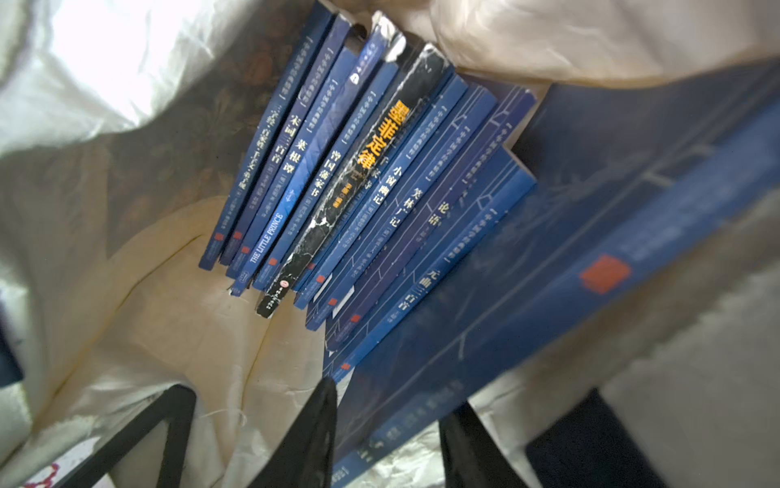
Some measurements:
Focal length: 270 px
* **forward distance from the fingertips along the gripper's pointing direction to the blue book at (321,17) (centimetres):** 9.5
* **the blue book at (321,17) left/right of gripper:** left
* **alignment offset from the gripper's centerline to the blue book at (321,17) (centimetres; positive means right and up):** (-3.2, 11.7)
